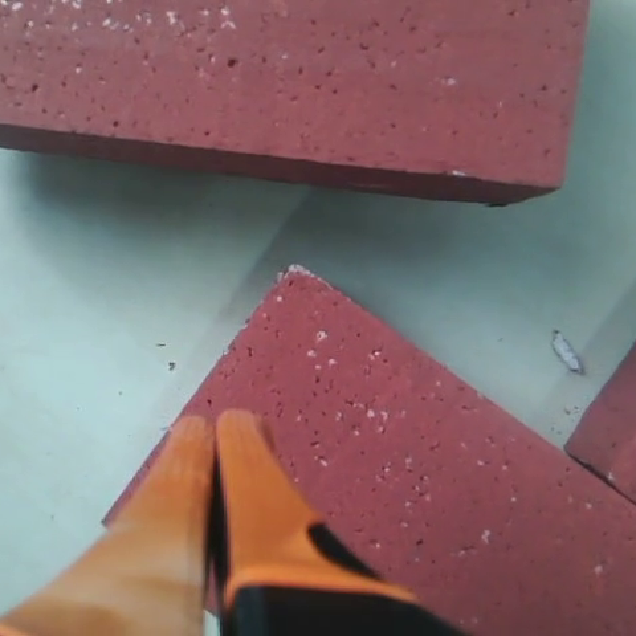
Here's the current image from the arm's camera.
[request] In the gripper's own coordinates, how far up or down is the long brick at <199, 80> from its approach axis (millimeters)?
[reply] Go 63 mm up.
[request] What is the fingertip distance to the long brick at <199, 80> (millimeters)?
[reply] Around 114 mm to the long brick at <199, 80>.
